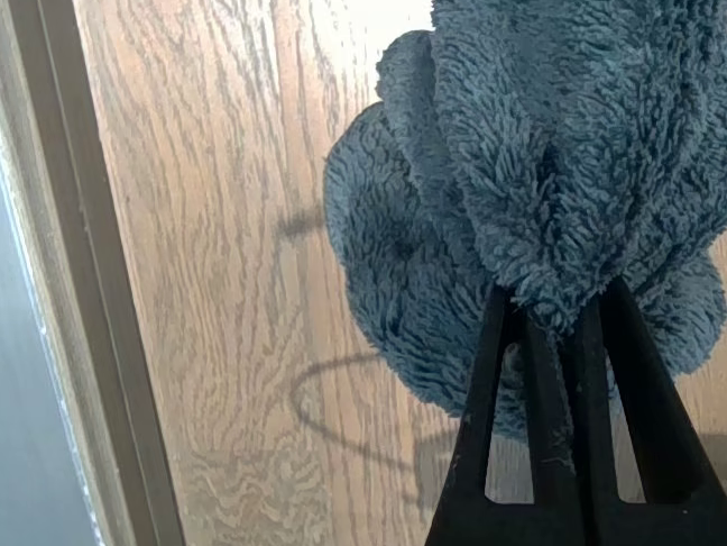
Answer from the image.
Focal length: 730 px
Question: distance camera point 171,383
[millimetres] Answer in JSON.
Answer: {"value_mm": 596}

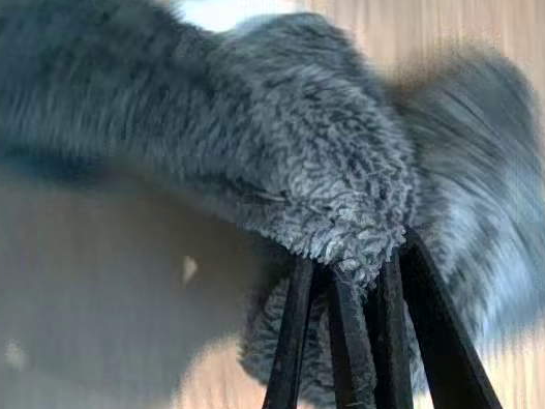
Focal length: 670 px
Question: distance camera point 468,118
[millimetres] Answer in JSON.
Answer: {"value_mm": 229}

